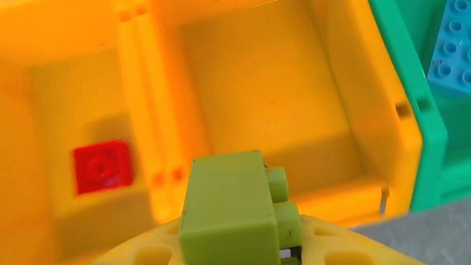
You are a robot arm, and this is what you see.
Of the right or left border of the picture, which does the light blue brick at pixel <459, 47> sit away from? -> Left
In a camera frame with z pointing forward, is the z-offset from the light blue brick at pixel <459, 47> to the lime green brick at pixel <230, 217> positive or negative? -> Negative
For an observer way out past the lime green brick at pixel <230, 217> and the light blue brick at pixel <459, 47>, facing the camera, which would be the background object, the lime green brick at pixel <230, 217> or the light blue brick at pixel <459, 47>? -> The lime green brick
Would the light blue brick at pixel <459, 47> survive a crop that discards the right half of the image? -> No
